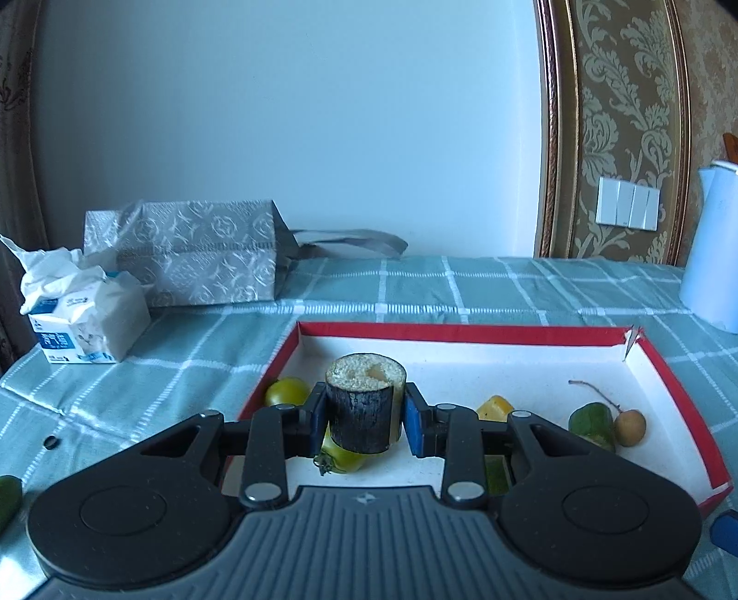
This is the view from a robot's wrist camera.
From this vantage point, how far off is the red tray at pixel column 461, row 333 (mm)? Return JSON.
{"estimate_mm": 277}
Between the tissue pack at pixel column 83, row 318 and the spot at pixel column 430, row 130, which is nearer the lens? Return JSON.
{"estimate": "tissue pack at pixel column 83, row 318"}
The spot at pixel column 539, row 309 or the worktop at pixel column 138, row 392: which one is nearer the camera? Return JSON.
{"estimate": "worktop at pixel column 138, row 392"}
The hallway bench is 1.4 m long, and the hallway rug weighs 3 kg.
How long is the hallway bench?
The hallway bench is 1.4 m long.
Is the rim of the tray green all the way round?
No, the rim is red
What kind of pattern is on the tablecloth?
Pale crossing lines, like a check
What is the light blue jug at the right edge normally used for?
It is normally used for holding and pouring liquids.
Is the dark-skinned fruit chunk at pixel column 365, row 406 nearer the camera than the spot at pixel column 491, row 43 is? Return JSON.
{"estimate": true}
